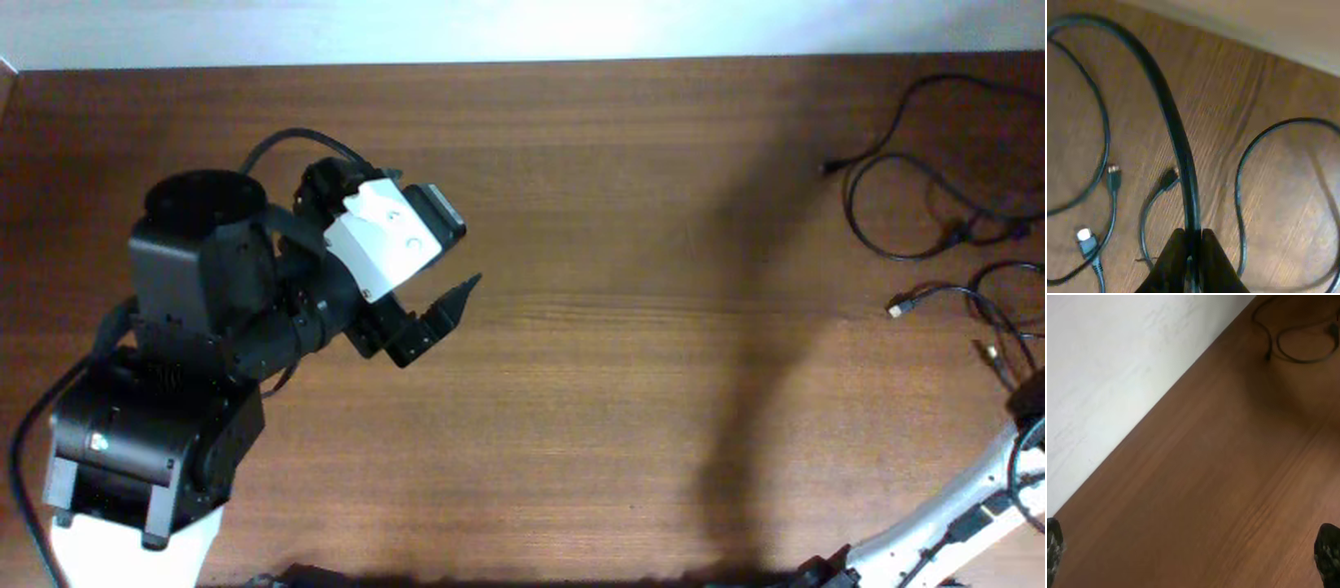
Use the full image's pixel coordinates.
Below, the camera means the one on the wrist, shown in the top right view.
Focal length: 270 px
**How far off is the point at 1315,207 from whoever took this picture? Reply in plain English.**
From where the picture was taken, the point at 1315,207 is about 28.8 cm away.

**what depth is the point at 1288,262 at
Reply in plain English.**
The range from the camera to the point at 1288,262 is 29.1 cm.

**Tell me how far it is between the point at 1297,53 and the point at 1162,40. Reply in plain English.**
Going straight from the point at 1297,53 to the point at 1162,40 covers 15.6 cm.

